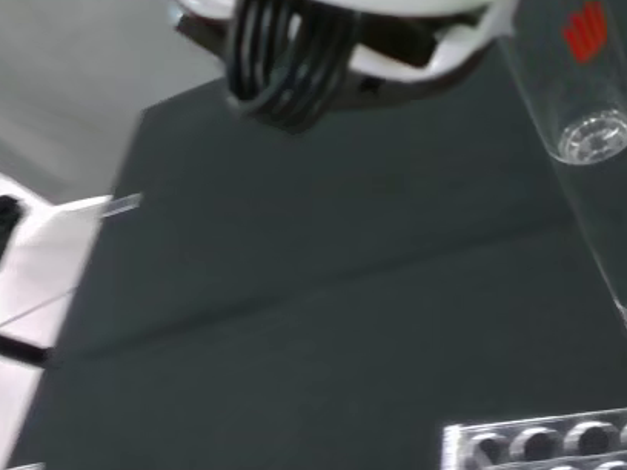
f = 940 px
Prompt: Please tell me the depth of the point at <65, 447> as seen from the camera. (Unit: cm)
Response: 66.7cm

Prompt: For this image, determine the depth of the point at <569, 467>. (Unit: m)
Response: 0.413m

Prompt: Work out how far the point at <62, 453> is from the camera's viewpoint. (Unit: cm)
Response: 66.4cm

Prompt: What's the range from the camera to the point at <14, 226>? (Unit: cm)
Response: 240.6cm

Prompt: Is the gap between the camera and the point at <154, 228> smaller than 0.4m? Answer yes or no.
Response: no

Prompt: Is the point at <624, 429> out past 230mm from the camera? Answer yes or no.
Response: yes

